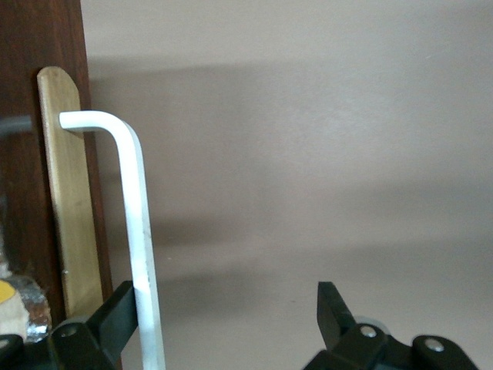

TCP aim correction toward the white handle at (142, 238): 0.038 m to the left, 0.042 m up
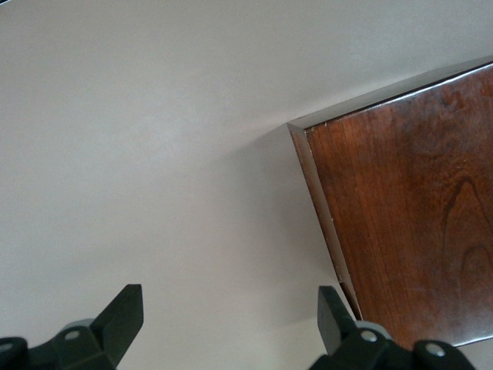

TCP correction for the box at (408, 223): 0.202 m to the right, 0.003 m up
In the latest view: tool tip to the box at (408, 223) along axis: 0.194 m
